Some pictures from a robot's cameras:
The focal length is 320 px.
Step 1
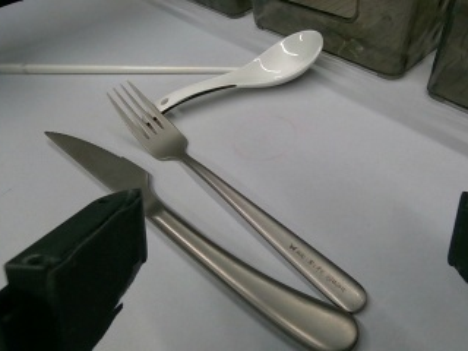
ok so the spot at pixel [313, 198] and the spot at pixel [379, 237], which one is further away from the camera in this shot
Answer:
The spot at pixel [313, 198].
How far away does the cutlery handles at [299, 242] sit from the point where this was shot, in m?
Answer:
Around 0.141 m.
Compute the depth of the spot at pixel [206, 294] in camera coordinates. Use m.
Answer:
Around 0.138 m.
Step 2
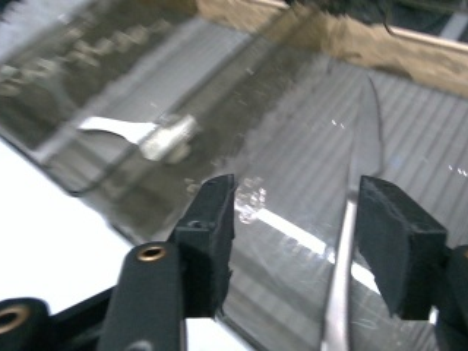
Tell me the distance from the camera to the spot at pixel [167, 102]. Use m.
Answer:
Around 0.310 m.
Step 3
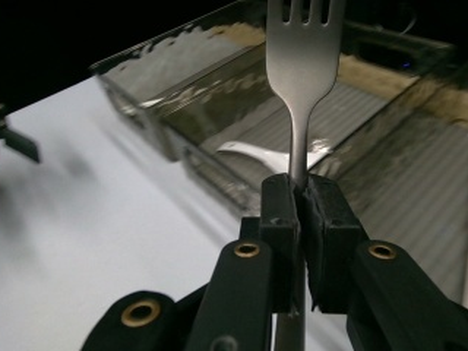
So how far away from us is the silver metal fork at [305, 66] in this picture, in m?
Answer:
Around 0.090 m.
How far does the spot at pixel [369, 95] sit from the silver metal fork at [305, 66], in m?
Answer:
Around 0.324 m.
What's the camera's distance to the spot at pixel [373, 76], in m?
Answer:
Around 0.383 m.
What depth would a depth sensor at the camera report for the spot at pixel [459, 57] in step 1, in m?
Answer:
Around 0.158 m.
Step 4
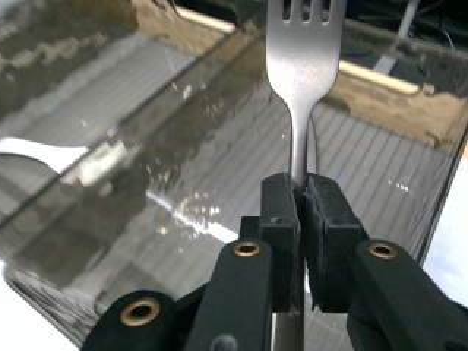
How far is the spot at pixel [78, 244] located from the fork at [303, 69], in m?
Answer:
Around 0.157 m.
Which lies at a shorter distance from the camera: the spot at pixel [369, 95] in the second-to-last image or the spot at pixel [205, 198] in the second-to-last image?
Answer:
The spot at pixel [205, 198] in the second-to-last image.
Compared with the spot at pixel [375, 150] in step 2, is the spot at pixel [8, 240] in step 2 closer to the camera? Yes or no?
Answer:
No.
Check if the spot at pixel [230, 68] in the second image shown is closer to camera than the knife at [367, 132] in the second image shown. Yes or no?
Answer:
Yes.
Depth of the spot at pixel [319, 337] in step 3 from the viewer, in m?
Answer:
Around 0.211 m.
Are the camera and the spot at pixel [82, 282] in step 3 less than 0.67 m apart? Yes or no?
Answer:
Yes.
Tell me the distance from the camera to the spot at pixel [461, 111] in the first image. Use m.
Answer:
Around 0.168 m.
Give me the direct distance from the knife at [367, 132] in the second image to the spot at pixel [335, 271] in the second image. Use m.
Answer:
Around 0.113 m.
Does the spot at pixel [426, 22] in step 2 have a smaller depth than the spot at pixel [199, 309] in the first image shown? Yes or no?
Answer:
No.
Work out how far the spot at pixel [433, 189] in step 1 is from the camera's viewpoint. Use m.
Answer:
Around 0.142 m.
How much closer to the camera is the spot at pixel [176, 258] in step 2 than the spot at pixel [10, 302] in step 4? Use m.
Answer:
0.150 m.
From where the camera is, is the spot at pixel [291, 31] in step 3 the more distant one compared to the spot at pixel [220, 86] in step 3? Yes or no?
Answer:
No.
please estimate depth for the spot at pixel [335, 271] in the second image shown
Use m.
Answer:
Around 0.191 m.
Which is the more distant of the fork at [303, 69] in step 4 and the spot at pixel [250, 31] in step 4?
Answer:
The spot at pixel [250, 31] in step 4.
